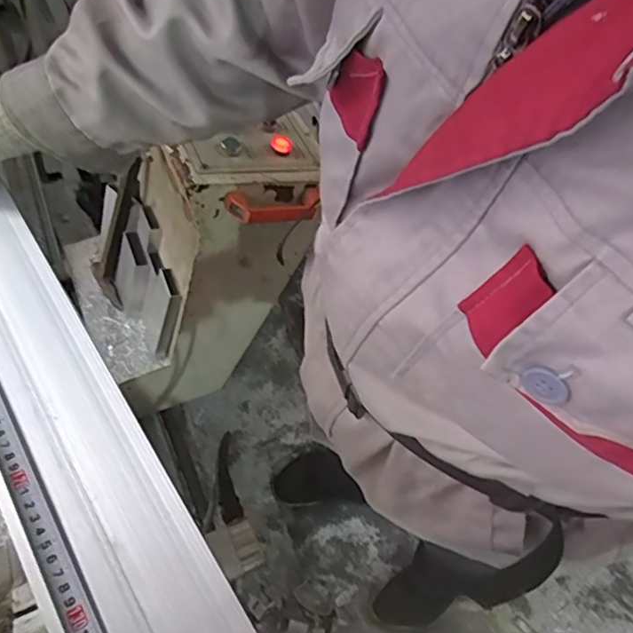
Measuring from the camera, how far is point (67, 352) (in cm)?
45.1

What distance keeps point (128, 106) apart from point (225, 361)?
63.8 centimetres

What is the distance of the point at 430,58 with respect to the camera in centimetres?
23.5

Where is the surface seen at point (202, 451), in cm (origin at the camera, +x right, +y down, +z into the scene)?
(-26.5, 31.5, 136.1)

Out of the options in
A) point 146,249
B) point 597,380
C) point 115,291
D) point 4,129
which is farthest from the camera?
point 115,291

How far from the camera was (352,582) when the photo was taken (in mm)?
1215

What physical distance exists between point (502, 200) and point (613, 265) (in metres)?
0.052

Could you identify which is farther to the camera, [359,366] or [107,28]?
[107,28]

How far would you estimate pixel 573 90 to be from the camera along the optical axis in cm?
16.8

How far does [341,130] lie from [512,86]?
133 millimetres

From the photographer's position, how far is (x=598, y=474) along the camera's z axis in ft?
0.799

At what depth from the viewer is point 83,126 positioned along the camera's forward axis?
0.505 meters

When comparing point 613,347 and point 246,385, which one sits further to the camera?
point 246,385

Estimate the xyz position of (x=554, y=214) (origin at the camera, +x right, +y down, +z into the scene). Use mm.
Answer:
(83, -36, 205)

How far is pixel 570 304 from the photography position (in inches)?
7.98

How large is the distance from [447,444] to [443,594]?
3.284 feet

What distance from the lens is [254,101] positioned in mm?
505

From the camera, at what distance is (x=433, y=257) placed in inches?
10.82

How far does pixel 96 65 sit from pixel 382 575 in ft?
3.622

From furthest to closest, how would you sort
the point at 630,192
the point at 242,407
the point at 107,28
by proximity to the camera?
the point at 242,407 → the point at 107,28 → the point at 630,192

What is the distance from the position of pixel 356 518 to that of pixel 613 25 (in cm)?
124.9

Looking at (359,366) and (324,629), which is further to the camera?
(324,629)

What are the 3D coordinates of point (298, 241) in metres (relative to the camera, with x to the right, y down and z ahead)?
(-0.028, -0.120, 0.930)
